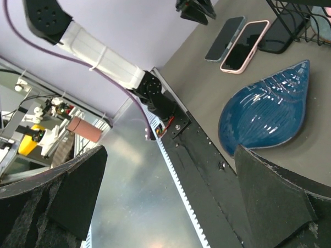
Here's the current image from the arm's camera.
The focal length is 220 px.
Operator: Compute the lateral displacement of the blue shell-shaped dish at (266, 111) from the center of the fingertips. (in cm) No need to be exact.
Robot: 17 centimeters right, approximately.
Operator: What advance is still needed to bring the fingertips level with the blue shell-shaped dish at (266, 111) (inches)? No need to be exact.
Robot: About 7 inches, forward only.
